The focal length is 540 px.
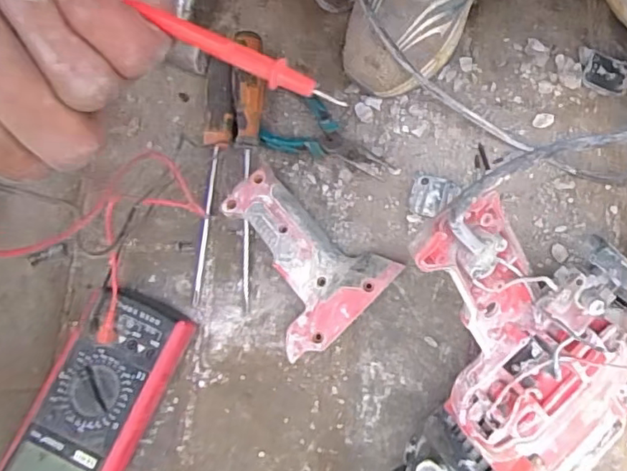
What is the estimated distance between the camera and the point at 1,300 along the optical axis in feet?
1.913

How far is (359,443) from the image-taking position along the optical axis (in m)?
0.474

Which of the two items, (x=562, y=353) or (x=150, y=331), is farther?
(x=150, y=331)

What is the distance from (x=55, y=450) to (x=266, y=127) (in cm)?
32.2

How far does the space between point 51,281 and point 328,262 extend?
0.270 metres

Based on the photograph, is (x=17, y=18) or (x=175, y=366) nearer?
(x=17, y=18)

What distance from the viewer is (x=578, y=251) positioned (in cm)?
44.9

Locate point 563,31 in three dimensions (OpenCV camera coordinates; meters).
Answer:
(0.252, -0.206, 0.495)

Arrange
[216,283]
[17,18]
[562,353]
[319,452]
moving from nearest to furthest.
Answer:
[17,18]
[562,353]
[319,452]
[216,283]

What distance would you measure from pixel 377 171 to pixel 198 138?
7.51 inches

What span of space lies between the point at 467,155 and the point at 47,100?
1.224 ft

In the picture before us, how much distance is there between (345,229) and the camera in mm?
510

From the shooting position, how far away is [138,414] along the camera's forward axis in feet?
1.637

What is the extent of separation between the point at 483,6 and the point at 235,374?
428 millimetres

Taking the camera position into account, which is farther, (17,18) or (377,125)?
(377,125)

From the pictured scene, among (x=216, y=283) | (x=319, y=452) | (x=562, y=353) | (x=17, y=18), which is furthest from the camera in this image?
(x=216, y=283)

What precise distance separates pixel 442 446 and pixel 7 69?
322mm

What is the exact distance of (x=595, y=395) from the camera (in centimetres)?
33.9

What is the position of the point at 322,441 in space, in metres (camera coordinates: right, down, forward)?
(0.013, 0.173, 0.482)

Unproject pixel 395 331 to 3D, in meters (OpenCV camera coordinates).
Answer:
(0.077, 0.084, 0.482)

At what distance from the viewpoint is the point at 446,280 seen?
478mm

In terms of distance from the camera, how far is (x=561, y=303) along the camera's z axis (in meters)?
0.293

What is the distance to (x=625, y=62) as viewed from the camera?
1.518ft
